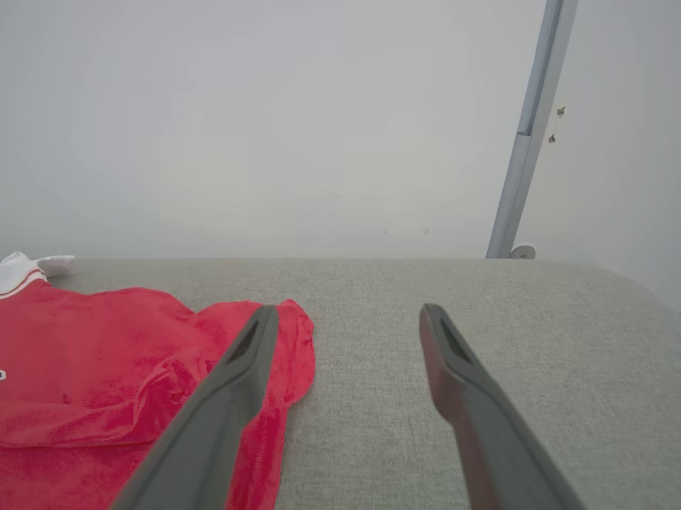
Tell me if the garment at column 65, row 383 is beyond 330mm from the camera.
no
Tell me if the spot at column 151, row 399 is beyond 100mm from the camera.
yes
Tell me if the metal post at column 529, row 134 is beyond 1000mm from the camera.
no
Tell me if the pale wall at column 242, row 127 is beyond 190mm from the camera.
yes
